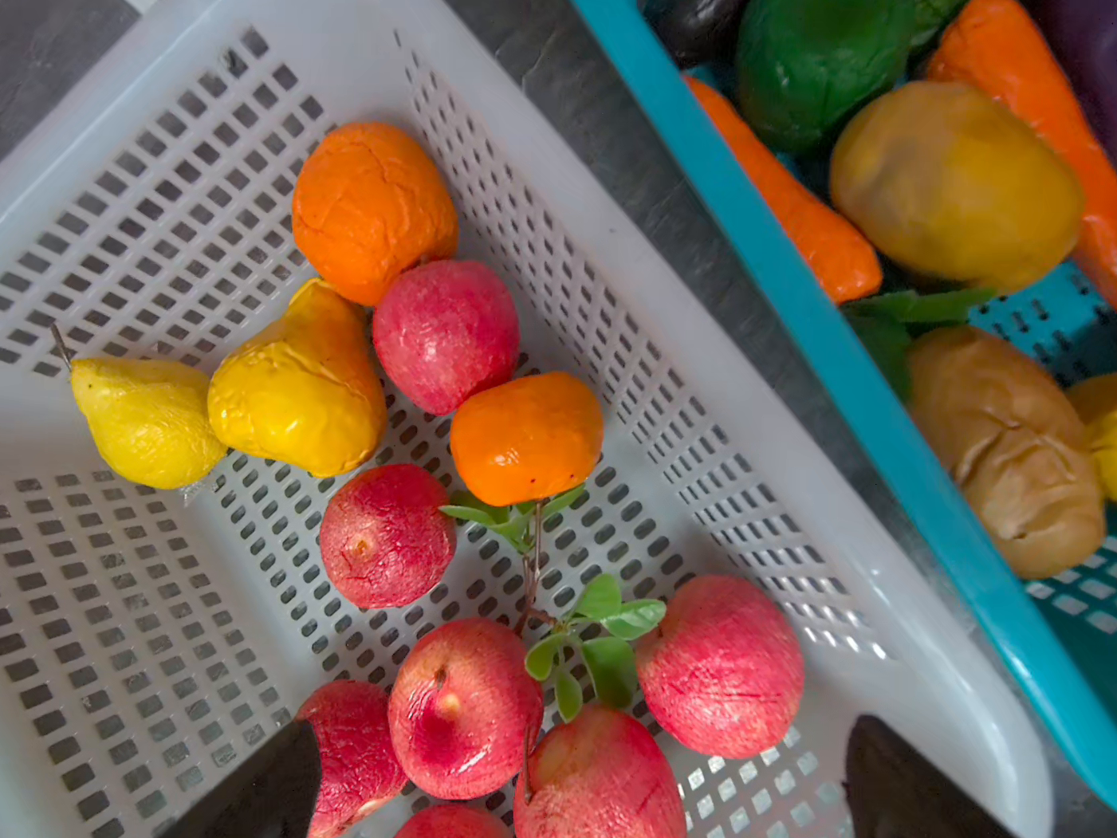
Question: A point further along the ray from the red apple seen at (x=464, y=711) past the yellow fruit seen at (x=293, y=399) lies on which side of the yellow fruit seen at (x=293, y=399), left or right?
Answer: left

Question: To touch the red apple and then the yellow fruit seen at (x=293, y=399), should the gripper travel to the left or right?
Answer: left

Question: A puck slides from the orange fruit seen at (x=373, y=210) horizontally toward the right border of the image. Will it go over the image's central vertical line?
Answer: yes

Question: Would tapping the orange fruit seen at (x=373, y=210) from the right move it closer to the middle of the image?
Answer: no

